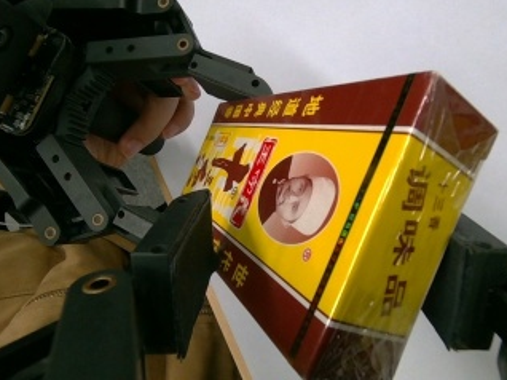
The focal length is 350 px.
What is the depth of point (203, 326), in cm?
30.4
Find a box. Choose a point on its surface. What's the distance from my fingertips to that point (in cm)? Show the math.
Where the fingertips would meet: pixel (302, 208), depth ≈ 11.2 cm
Box: pixel (338, 166), depth ≈ 6.2 cm
Ahead = object depth - fingertip depth = 6.2 - 11.2 = -5.0 cm
Right of the fingertips ≈ 0.3 cm
Down from the fingertips ≈ -1.0 cm
Distance = √(ahead² + right² + down²) = √((-5.0)² + 0.3² + (-1.0)²) = 5.1 cm
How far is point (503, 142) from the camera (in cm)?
22.8
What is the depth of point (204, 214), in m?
0.10
